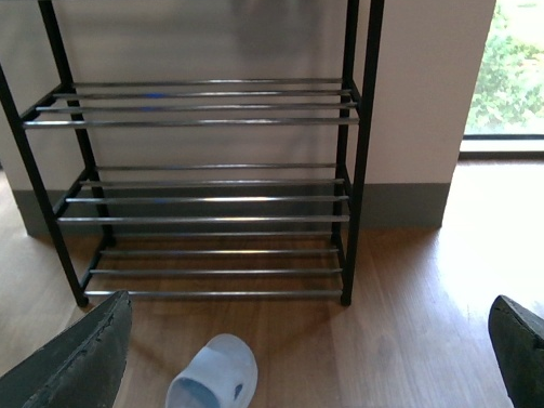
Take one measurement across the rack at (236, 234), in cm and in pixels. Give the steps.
Physical size: about 48.0 cm
Edge pixels: (10, 125), (370, 125)
Apparent size = 370 - 10 = 360 px
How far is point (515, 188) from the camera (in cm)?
112.7
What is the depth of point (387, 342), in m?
0.715
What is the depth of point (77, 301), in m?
0.766
